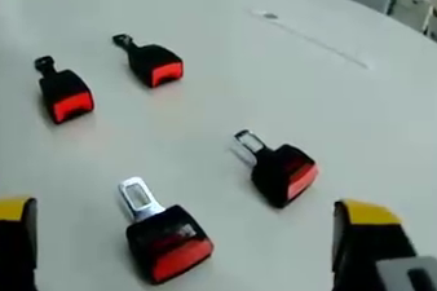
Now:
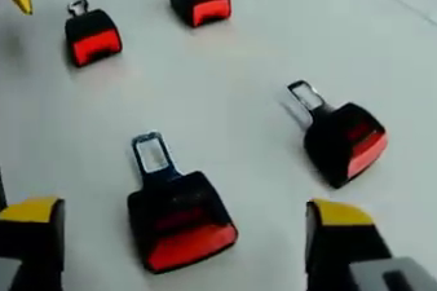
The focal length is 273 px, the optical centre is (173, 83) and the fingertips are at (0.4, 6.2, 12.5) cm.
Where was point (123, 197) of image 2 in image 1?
[121, 231]
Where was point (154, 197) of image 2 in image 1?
[147, 226]
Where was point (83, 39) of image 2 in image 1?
[61, 100]
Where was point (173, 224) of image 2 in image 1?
[165, 243]
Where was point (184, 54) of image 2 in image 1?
[145, 113]
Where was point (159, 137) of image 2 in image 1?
[140, 182]
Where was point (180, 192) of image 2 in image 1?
[166, 220]
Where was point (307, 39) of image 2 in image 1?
[247, 93]
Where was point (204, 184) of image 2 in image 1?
[183, 213]
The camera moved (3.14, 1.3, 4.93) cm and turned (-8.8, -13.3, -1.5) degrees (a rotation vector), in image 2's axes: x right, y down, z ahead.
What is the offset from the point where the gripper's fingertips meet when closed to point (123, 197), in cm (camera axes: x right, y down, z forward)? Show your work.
Match in image 1: (121, 231)
Lens distortion: too large to triangulate
Depth by eye ≈ 16.0 cm
Right of the camera ≈ -3.2 cm
Down from the camera ≈ 7.2 cm
Offset = (right, down, depth) - fingertips = (-3.2, 7.2, 16.0) - (0.4, 6.2, 12.5) = (-3.6, 1.0, 3.5) cm
Between the fingers? no
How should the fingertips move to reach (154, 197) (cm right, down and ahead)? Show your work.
Match in image 1: (147, 226)
Lens distortion: noticeable, but triangulation still works here
Corrected for the turn = (147, 226) rotated by (8.8, 13.3, 1.5) degrees = (207, 177)
Disparity in x = 207 - 154 = 53 px
Pixels from centre = 207 - 173 = 34 px
Depth = (focal length * move right - pixels from centre * move ahead) / disparity = (273 * 3.14 - 34 * 4.93) / 53 = (857.22 - 167.62) / 53 = 689.6 / 53 = 13.0 cm
Right of the camera ≈ -1.0 cm
Down from the camera ≈ 5.8 cm
Offset = (right, down, depth) - fingertips = (-1.0, 5.8, 13.0) - (0.4, 6.2, 12.5) = (-1.4, -0.4, 0.5) cm
Between the fingers? yes
